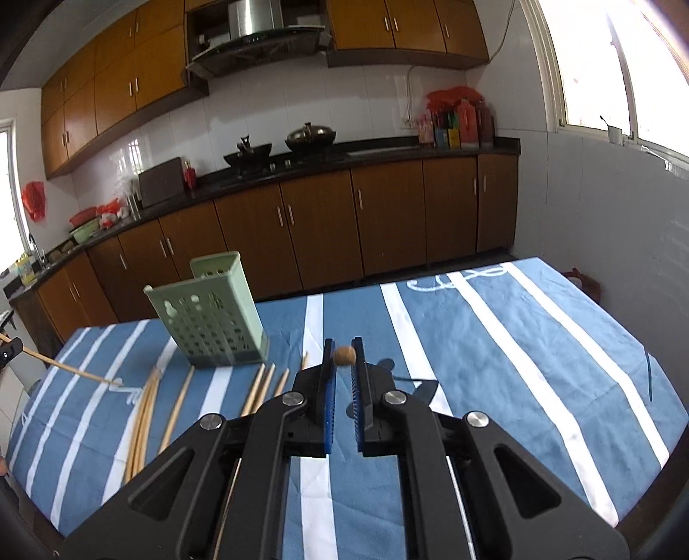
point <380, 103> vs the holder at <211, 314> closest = the holder at <211, 314>
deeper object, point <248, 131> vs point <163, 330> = point <248, 131>
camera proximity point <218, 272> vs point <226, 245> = point <218, 272>
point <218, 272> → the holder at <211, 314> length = 5.9 centimetres
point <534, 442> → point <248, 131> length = 203.0 centimetres
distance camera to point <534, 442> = 17.3 centimetres
